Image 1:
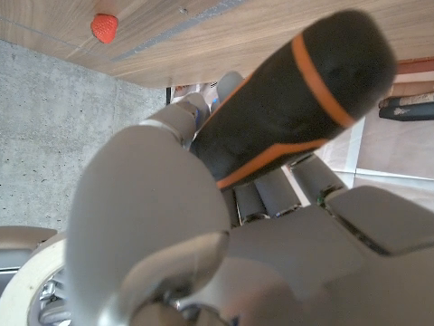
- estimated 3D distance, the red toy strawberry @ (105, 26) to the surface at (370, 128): 51.7 cm
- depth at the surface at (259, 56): 43.8 cm
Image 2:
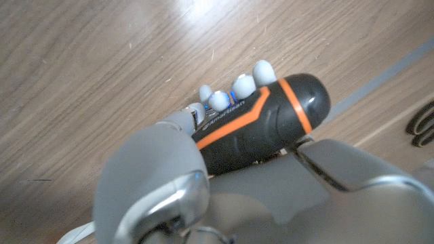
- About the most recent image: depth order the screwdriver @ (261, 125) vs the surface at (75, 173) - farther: The surface at (75, 173)
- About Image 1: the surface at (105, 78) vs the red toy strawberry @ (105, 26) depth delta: 44.6 cm
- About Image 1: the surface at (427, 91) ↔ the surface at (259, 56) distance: 28.8 cm
